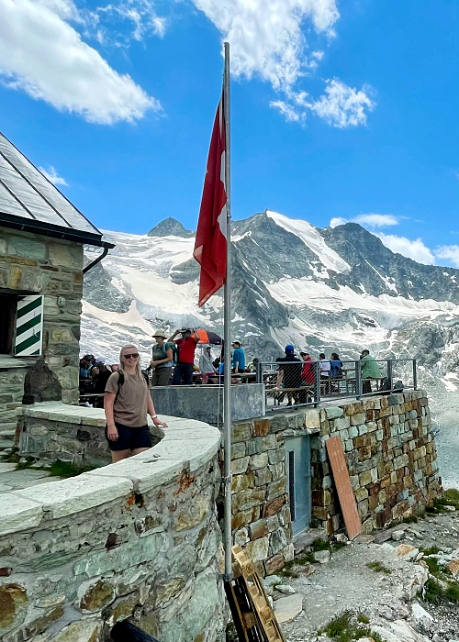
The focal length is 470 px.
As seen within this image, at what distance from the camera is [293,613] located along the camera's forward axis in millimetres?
6035

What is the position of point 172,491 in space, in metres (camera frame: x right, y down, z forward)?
(-0.36, 1.06, 2.93)

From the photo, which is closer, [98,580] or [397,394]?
[98,580]

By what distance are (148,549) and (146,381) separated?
6.59ft

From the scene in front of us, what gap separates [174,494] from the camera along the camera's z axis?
295cm

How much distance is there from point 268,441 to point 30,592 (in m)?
6.18

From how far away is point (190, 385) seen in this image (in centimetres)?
810

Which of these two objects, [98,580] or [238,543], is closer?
[98,580]

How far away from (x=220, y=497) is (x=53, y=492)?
5.08m

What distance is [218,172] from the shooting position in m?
4.68

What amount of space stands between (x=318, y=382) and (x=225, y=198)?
6082 mm

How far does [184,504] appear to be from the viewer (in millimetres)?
3033

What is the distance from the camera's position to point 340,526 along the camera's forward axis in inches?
376

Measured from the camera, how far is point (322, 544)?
8742 mm

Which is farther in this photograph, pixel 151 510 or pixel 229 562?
pixel 229 562

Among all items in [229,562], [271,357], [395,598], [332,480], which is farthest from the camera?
[271,357]

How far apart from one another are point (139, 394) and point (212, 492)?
114cm

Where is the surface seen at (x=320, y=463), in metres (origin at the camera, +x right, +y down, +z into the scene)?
(1.81, 2.82, 9.29)

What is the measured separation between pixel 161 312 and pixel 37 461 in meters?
31.7

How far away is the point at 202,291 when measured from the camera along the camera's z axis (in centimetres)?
476

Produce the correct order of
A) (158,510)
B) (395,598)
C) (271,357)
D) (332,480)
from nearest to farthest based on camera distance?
(158,510), (395,598), (332,480), (271,357)

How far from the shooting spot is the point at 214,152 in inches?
189

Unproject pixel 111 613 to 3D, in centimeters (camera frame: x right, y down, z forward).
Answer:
(-61, 150, 242)
